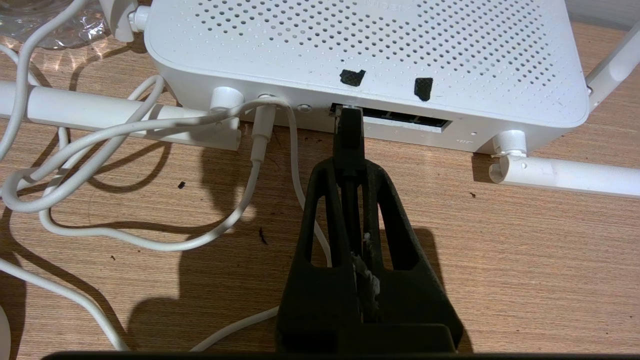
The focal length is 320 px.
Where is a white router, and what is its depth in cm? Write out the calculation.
Pixel: (456, 70)
Edges: (148, 51), (602, 99)
Apparent size = sqrt((602 - 148)**2 + (99 - 51)**2) = 457 px
True size ~ 21.3 cm
Distance from the camera = focal length * true size / apparent size = 320 * 21.3 / 457 = 14.9 cm
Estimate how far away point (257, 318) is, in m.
0.127
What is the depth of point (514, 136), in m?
0.143
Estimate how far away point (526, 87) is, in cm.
14.1
